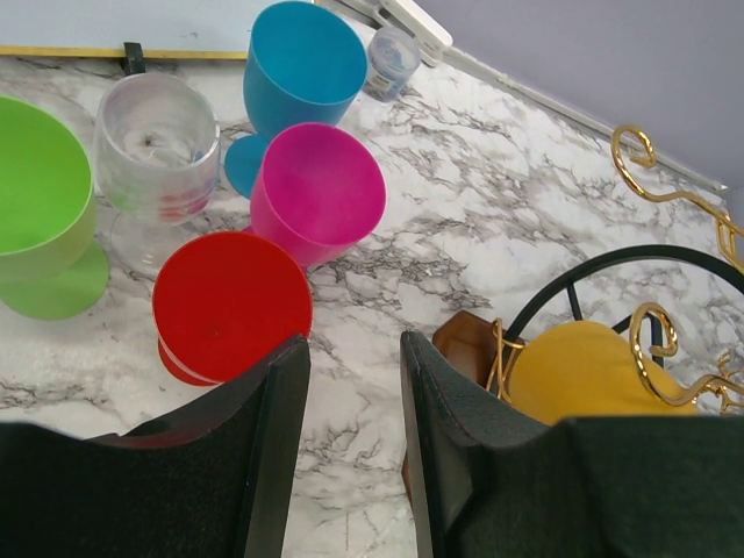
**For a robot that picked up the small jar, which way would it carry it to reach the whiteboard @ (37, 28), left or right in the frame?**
left

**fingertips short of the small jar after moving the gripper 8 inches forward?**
yep

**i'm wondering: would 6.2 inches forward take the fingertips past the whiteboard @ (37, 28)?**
nope

